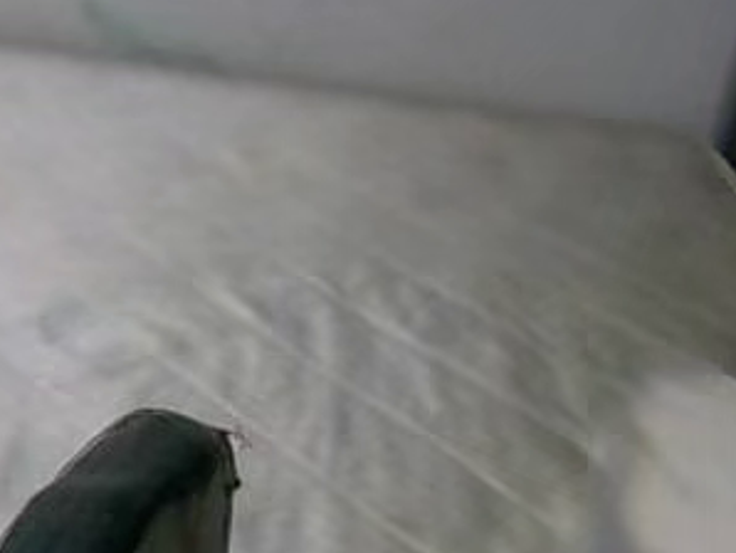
> Point column 90, row 240 nearer to the lens than point column 606, row 433?
1) No 2) Yes
1) No
> distance point column 122, row 499 and point column 90, row 240
1) 131.7 in 2) 34.6 in 3) 17.7 in 4) 67.5 in
2) 34.6 in
> Which is nearest the camera out of point column 591, row 329 and point column 1, row 166?
1) point column 591, row 329 2) point column 1, row 166
1) point column 591, row 329
> Is it more than 20 in from the camera to point column 524, row 450?
1) Yes 2) No
1) Yes
